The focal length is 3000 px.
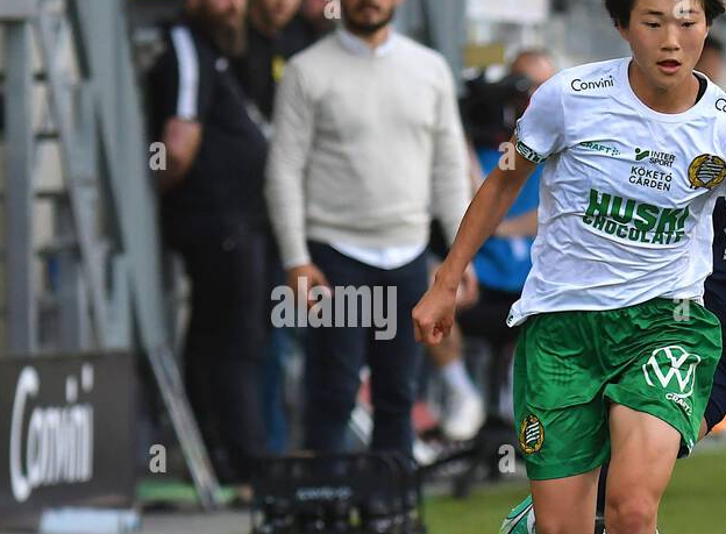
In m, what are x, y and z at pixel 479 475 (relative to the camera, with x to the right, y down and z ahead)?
(0.63, 1.11, 16.04)

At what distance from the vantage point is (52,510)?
1390 centimetres

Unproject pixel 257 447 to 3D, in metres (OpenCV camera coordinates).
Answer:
(-0.52, 0.90, 14.94)

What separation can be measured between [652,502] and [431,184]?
5.29 metres

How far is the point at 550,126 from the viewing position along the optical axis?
787 cm

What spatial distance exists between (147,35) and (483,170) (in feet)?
7.36

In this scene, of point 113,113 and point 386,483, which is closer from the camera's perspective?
point 386,483

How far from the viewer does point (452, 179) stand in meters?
12.9

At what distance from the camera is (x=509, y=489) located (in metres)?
16.0

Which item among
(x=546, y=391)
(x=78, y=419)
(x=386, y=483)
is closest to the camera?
(x=546, y=391)

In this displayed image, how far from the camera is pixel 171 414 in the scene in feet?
48.4

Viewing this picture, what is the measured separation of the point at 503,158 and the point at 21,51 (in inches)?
258

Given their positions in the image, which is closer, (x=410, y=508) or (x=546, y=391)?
(x=546, y=391)

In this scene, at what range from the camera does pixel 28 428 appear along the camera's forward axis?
44.7 feet

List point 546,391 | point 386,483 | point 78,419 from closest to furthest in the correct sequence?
1. point 546,391
2. point 386,483
3. point 78,419

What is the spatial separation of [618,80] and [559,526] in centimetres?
118

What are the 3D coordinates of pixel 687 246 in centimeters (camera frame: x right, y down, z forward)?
(85, -6, 794)

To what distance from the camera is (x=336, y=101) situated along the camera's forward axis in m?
12.6

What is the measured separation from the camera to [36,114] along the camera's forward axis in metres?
15.8

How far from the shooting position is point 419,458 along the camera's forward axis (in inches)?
633

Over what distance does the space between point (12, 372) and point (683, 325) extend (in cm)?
616

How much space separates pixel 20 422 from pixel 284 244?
1.82m
